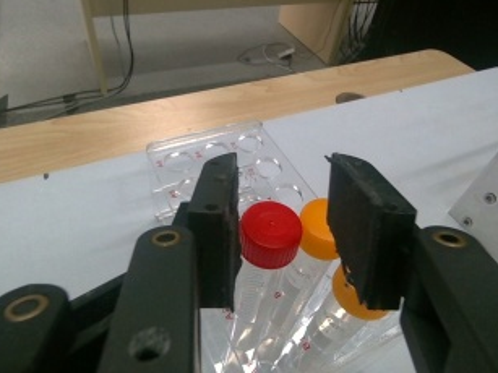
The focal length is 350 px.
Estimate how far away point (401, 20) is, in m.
1.30
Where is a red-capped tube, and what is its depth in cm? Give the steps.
Location: (271, 232)
Endpoints: (271, 201), (271, 268)
Size in the image = 268 - 201 = 67 px
Physical size ~ 2.0 cm
Distance from the camera = focal length * physical size / size in the image = 350 * 2.0 / 67 = 10.4 cm
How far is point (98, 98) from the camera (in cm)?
152.1
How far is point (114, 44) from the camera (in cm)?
182.5
